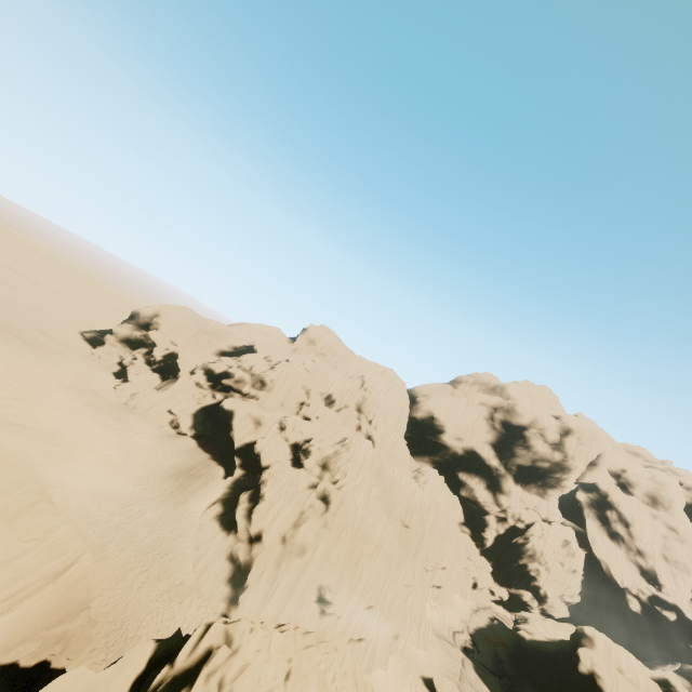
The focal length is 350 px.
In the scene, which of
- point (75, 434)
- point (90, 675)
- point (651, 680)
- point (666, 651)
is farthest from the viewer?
point (666, 651)

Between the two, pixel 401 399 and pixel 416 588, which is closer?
pixel 416 588

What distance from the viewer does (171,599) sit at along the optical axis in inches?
933

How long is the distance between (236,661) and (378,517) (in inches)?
1051

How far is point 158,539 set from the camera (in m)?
27.9

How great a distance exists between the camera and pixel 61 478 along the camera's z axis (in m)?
26.7

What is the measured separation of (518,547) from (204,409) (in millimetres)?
59902

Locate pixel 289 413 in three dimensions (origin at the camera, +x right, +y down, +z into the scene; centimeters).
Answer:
(-887, 1056, 5406)

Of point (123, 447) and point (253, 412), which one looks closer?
point (123, 447)

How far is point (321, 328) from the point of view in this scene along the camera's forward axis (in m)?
75.2

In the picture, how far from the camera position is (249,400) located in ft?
177

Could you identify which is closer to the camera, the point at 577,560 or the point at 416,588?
the point at 416,588

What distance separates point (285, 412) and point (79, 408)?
25.8 metres

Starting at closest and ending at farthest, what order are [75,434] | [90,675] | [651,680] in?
[90,675]
[75,434]
[651,680]

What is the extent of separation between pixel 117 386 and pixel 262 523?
3675 centimetres

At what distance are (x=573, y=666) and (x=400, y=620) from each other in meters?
21.7

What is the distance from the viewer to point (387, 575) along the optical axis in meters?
30.5

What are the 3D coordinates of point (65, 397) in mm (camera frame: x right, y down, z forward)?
(-30081, 5506, 37094)

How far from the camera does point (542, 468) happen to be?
69.0 m

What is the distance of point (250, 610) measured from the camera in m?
24.5

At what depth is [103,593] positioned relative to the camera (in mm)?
21984

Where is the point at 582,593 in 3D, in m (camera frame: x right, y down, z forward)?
(45.88, 47.98, 67.19)

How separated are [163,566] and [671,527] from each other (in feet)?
324
